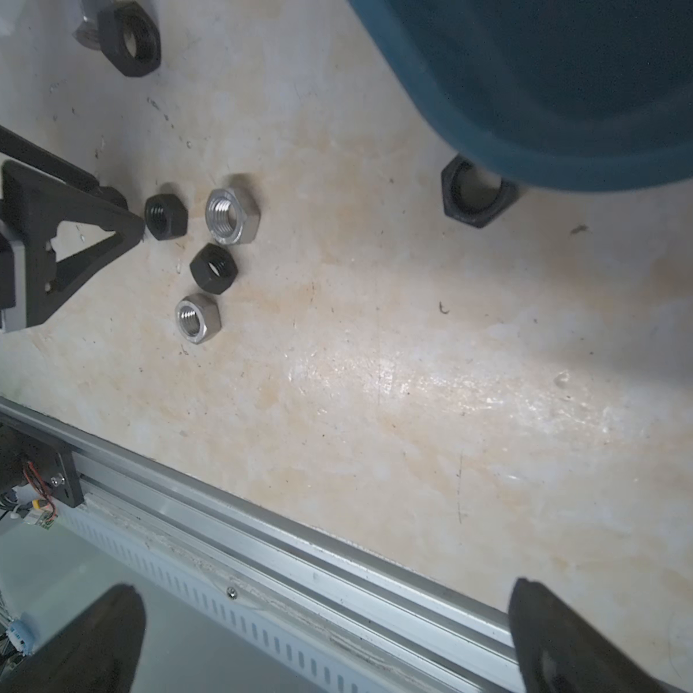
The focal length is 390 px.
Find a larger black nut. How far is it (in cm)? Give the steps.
Position in the image: (129, 39)
Endpoints: (99, 42), (159, 36)
Apparent size = √((159 - 99)² + (42 - 36)²) = 60 px
Physical size ≈ 2.6 cm
Depth = focal length × physical size / apparent size = 390 × 2.6 / 60 = 16.9 cm
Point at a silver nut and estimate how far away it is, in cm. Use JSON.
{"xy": [233, 215], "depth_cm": 19.6}
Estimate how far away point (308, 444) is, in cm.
22.4
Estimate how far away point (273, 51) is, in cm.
16.0
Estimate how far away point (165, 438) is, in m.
0.30
